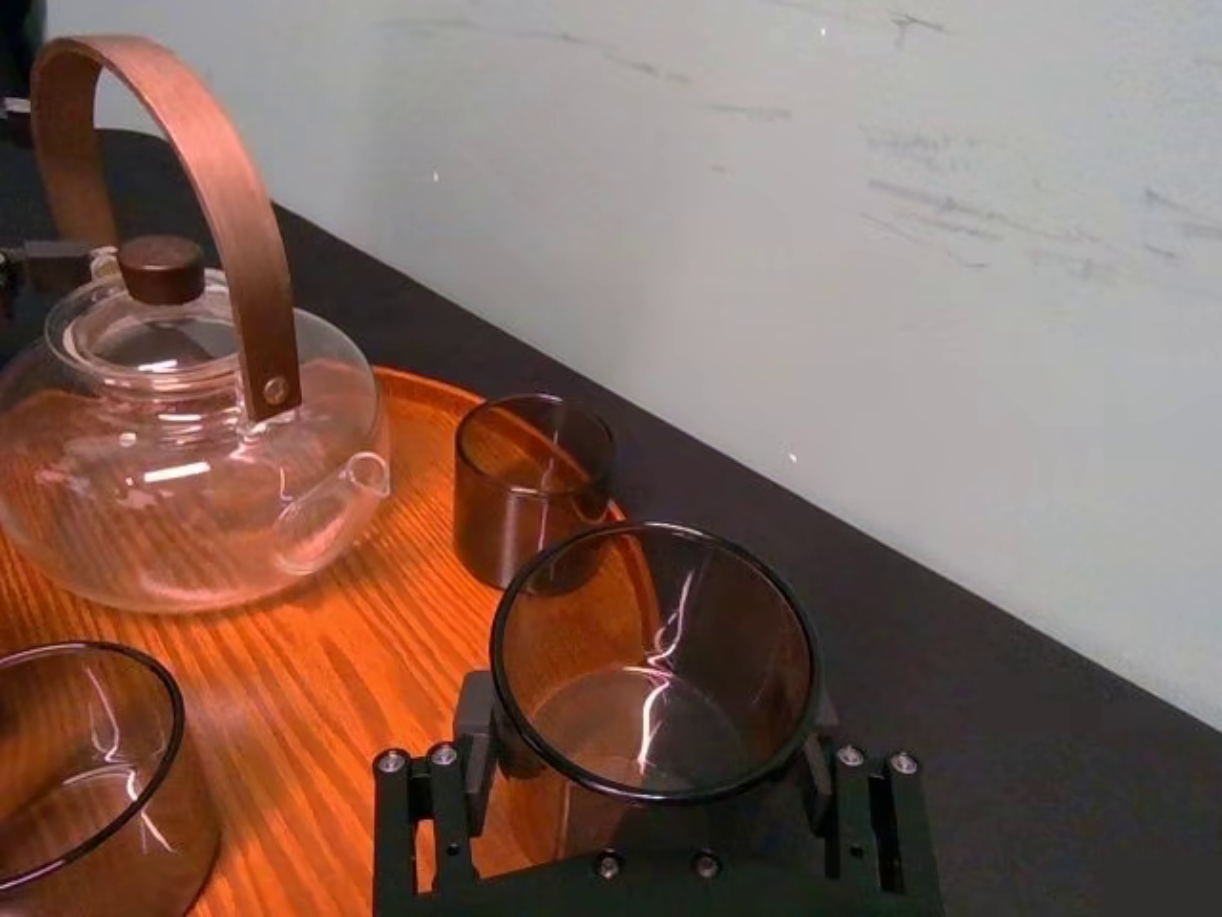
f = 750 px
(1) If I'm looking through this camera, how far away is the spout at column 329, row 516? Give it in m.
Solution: 0.264 meters.
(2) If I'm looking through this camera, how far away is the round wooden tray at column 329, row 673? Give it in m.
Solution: 0.275 meters.
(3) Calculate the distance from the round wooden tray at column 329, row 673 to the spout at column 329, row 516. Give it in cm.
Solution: 5.9 centimeters.
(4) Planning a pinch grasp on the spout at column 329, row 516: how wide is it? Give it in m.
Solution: 0.024 meters.
